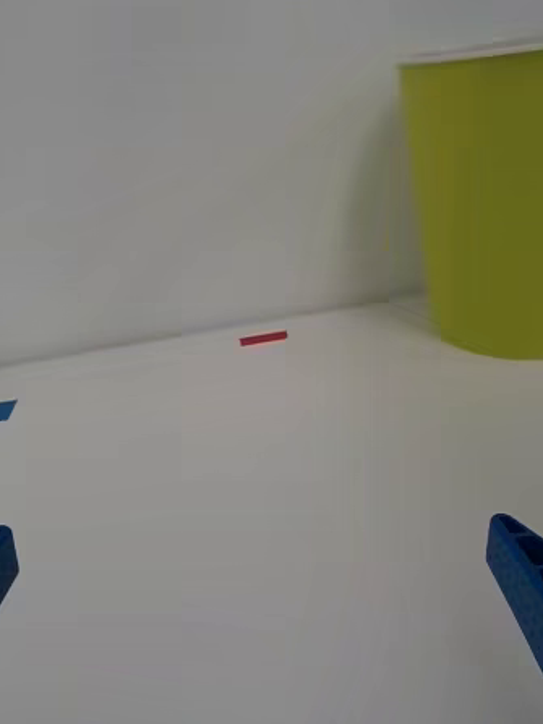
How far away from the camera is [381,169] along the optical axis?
1.964ft

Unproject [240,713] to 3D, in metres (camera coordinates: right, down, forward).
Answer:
(-0.013, 0.142, 0.257)

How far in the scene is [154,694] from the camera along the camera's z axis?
0.891 ft

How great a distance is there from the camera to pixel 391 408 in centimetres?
46.7

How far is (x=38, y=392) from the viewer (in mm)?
577

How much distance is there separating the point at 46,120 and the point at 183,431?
0.304 metres

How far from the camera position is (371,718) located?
24.7 centimetres

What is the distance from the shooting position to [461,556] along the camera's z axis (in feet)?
1.067

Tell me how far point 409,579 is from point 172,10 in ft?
1.553

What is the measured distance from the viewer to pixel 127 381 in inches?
22.53

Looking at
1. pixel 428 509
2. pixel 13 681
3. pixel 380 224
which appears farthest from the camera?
pixel 380 224

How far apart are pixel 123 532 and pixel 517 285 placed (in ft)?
1.088

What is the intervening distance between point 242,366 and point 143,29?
0.297 m

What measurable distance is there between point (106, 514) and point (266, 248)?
320mm

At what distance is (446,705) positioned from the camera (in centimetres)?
24.8

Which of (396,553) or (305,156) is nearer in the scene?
(396,553)

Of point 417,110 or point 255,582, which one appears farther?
point 417,110

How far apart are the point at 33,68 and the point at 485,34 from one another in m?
0.392

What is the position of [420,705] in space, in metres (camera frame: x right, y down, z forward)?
(0.058, 0.134, 0.250)

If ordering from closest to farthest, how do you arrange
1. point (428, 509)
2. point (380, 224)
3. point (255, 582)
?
point (255, 582)
point (428, 509)
point (380, 224)

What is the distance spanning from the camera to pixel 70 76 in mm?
536

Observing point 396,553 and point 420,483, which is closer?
point 396,553

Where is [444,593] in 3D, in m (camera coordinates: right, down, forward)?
(0.082, 0.110, 0.304)
